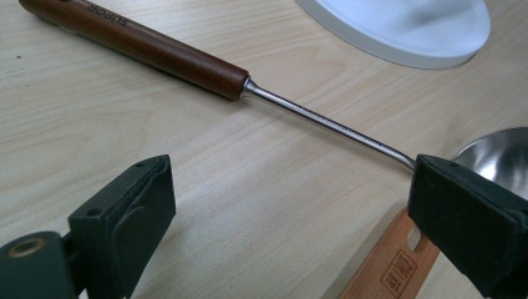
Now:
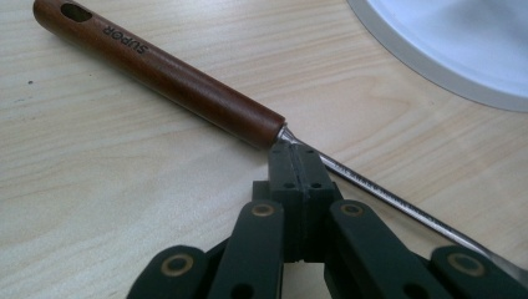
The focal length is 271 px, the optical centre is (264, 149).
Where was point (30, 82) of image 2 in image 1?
[18, 57]
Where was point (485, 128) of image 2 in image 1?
[402, 81]
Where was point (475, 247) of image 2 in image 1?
[401, 156]
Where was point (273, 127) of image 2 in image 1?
[240, 78]
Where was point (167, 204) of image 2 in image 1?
[159, 145]
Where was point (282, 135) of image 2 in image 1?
[247, 84]
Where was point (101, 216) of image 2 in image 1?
[103, 157]
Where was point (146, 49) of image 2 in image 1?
[127, 22]
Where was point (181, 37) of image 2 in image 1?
[152, 19]
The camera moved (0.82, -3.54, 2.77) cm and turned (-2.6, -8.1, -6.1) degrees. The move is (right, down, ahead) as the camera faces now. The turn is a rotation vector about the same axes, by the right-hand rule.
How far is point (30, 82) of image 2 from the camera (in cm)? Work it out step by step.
Match in image 1: (18, 57)
Lens distortion: small
Without the rotation = (18, 57) rotated by (2.6, 8.1, 6.1) degrees = (87, 32)
Disparity in x = 87 − 30 = 57 px
Pixels from centre = 87 − 264 = -177 px
Depth = (focal length × move right − pixels from centre × move ahead) / disparity = (271 × 0.82 − (-177) × 2.77) / 57 = (222.22 − (-490.29)) / 57 = 712.51 / 57 = 12.5 cm
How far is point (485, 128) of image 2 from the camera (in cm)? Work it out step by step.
Match in image 1: (402, 81)
Lens distortion: small
Without the rotation = (402, 81) rotated by (2.6, 8.1, 6.1) degrees = (465, 80)
Disparity in y = 80 − 128 = -48 px
Pixels from centre = 80 − 149 = -69 px
Depth = (focal length × move down − pixels from centre × move ahead) / disparity = (271 × (-3.54) − (-69) × 2.77) / (-48) = (-959.34 − (-191.13)) / (-48) = -768.21 / (-48) = 16.0 cm
